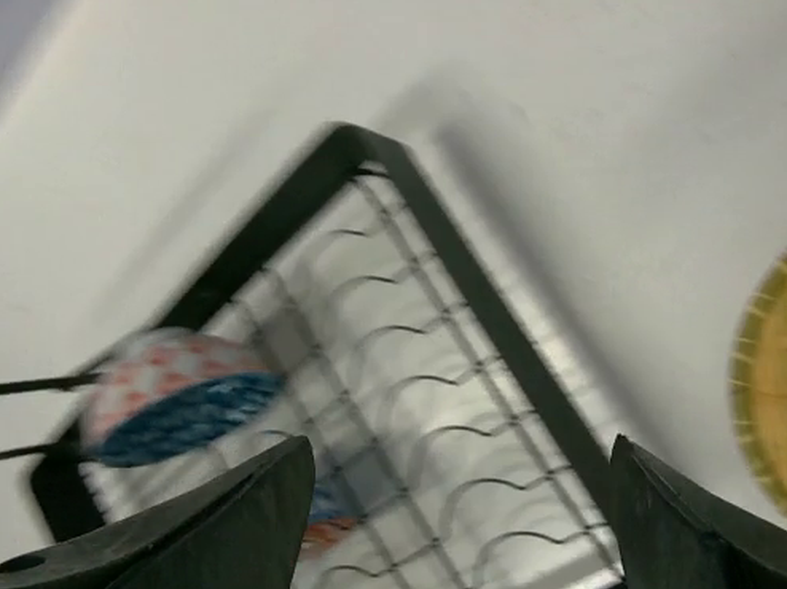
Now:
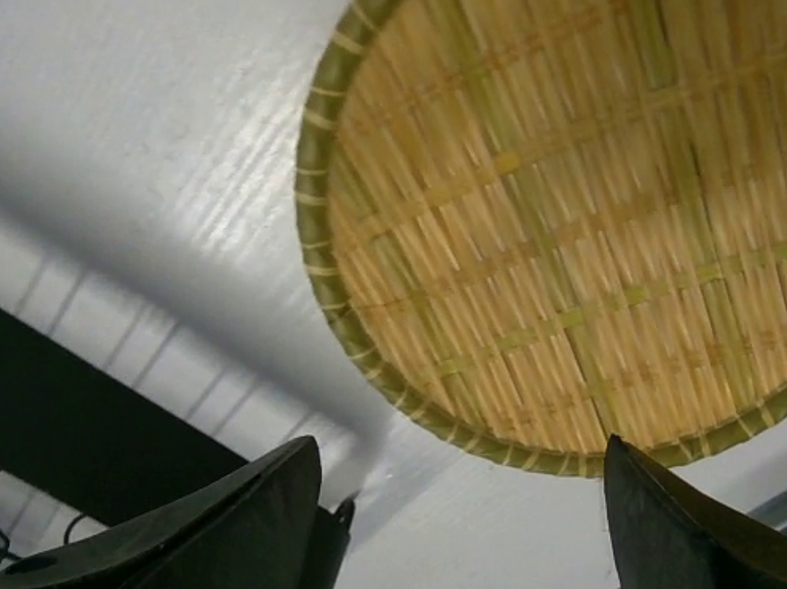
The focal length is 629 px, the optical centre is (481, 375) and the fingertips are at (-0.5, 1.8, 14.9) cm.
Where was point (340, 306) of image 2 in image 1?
[744, 384]
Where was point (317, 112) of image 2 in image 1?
out of view
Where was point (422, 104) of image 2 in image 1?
out of view
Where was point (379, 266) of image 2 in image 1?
[782, 369]
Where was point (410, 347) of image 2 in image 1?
[778, 430]
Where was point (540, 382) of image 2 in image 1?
out of view
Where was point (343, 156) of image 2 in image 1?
out of view
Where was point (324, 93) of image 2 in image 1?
out of view
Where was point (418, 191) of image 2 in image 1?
out of view
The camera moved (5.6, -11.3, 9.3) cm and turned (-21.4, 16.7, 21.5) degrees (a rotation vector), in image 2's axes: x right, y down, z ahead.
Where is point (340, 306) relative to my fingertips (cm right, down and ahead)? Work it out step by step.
Match in image 1: (744, 384)
Lens distortion: small
With the camera's turn undone = (744, 384) rotated by (21.4, -16.7, -21.5) degrees = (503, 84)
Shift in y = 84 - 306 = -222 px
Pixels from centre = 84 - 375 = -291 px
Depth = (focal length * move down - pixels from centre * move ahead) / shift = (629 * (-11.3) - (-291) * 9.3) / (-222) = (-7107.7 - (-2706.3)) / (-222) = -4401.4 / (-222) = 19.8 cm
Right of the camera = (x - centre x) * depth / focal length = (340 - 481) * 19.8 / 629 = -4.4 cm
Down from the camera = (y - centre y) * depth / focal length = (306 - 375) * 19.8 / 629 = -2.2 cm
Offset = (right, down, depth) - fingertips = (-4.4, -2.2, 19.8) - (-0.5, 1.8, 14.9) = (-3.9, -4.0, 4.9) cm
If I closed now, would that point be between the fingertips? no
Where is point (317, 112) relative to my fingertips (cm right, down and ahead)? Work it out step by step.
Match in image 1: out of view, so can't triangulate
Estimated depth ~ 16.6 cm
Right of the camera = (x - centre x) * depth / focal length = (317 - 481) * 16.6 / 629 = -4.3 cm
Down from the camera = (y - centre y) * depth / focal length = (112 - 375) * 16.6 / 629 = -6.9 cm
Offset = (right, down, depth) - fingertips = (-4.3, -6.9, 16.6) - (-0.5, 1.8, 14.9) = (-3.8, -8.7, 1.7) cm
If I closed now, would that point be between the fingertips? no
